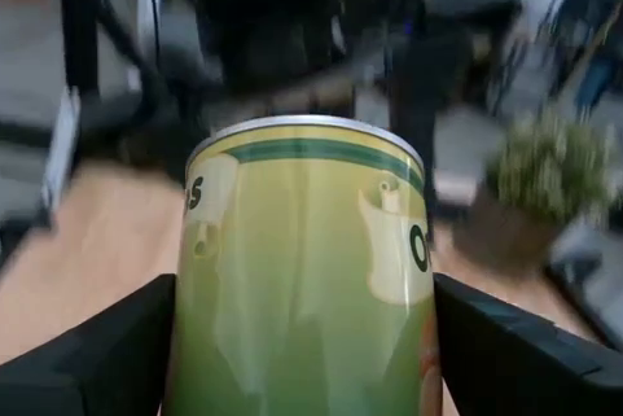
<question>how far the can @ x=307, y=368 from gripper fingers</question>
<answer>3.8 cm.</answer>
